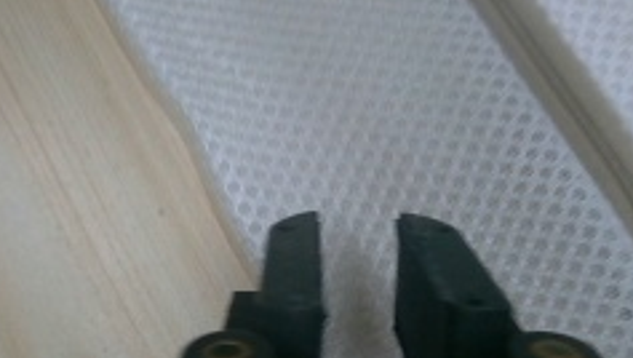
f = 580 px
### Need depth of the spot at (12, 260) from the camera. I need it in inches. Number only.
5.1

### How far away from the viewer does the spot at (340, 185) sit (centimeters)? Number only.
12.5

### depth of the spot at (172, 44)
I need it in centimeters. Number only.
14.4

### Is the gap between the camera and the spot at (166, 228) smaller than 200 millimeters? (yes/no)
yes

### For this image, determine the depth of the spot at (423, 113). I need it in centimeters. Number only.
13.6

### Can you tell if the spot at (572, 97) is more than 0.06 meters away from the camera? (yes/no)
yes

